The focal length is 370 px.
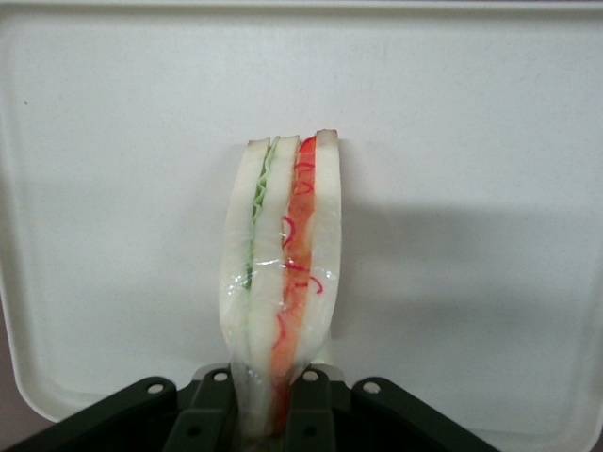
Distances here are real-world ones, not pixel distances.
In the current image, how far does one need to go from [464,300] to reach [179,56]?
217mm

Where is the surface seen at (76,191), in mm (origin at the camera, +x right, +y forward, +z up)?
(-141, 225, 24)

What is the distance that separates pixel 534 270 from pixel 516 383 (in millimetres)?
75

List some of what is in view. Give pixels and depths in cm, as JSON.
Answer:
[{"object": "sandwich", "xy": [283, 273], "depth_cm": 13.6}, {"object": "tray", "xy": [113, 236], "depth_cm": 23.0}]

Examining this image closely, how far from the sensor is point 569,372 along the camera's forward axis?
0.223m

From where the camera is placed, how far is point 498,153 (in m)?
0.198

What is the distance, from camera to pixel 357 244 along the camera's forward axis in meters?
0.216

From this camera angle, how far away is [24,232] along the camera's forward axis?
23.4 cm

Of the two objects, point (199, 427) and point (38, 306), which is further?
point (38, 306)

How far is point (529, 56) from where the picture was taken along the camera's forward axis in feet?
0.610

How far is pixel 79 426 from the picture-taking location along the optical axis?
94mm

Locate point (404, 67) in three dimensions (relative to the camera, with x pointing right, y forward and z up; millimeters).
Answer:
(53, 192, 86)

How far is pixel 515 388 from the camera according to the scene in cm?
22.9

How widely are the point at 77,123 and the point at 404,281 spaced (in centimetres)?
21.6

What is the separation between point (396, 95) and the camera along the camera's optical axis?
196 millimetres

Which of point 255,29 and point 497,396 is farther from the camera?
point 497,396

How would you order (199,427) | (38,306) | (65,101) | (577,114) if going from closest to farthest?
(199,427), (577,114), (65,101), (38,306)

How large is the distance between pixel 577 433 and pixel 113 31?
0.368 metres
